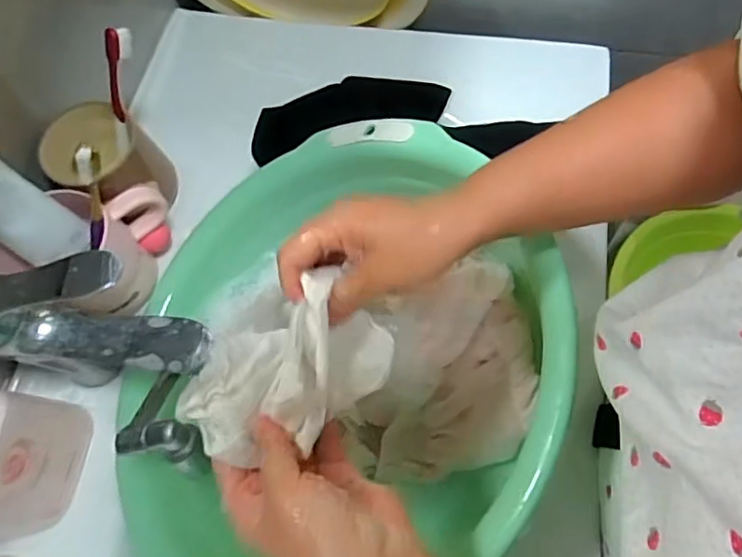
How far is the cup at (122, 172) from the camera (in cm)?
51.4
